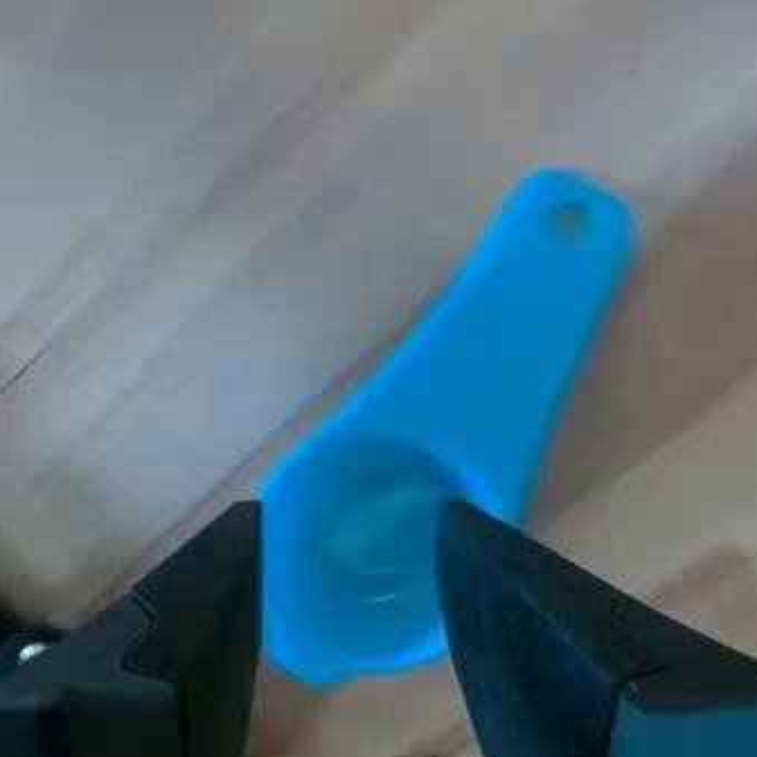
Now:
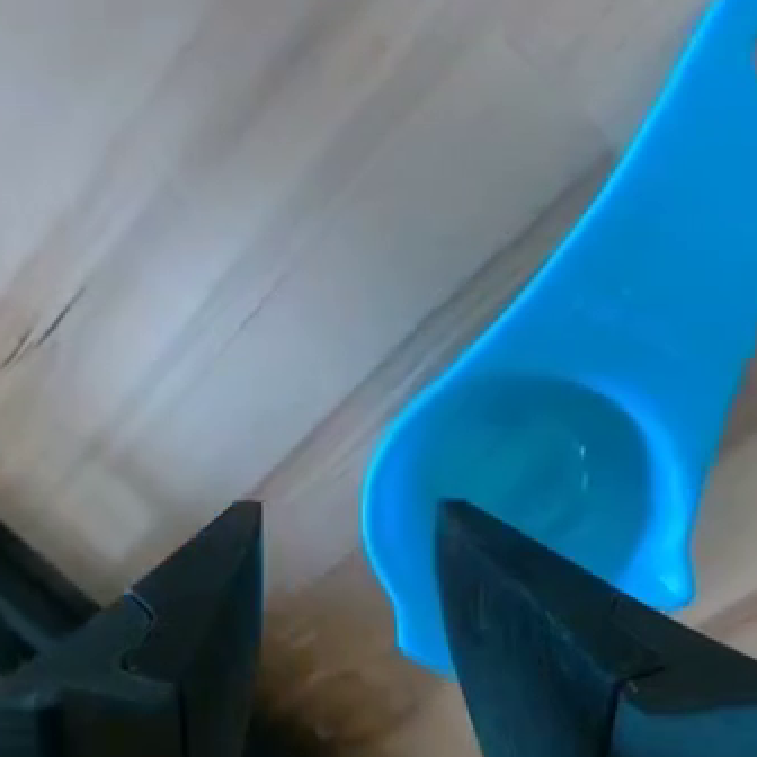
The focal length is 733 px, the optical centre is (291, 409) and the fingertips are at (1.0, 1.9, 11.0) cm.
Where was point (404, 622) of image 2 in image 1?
[284, 651]
